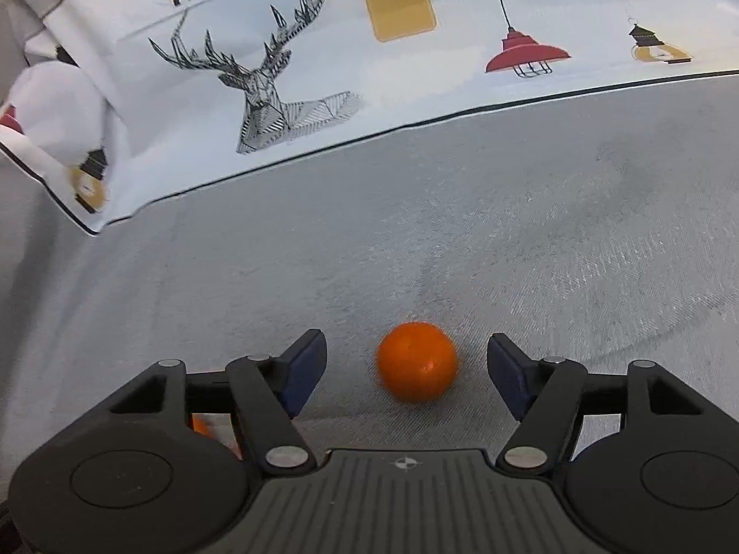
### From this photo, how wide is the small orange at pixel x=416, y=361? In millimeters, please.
Around 38 mm.

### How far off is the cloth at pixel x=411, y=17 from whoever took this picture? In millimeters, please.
Around 349 mm.

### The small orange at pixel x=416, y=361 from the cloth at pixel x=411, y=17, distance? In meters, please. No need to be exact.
Around 0.32 m.

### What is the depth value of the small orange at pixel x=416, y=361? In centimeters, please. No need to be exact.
Around 17 cm.

